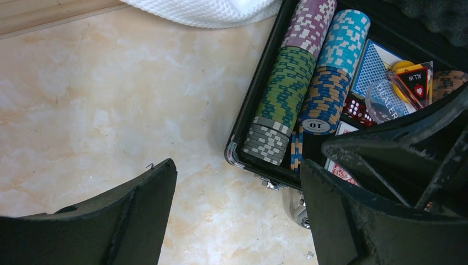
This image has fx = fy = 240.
The black case @ <398, 32>: left or right of the hand? Right.
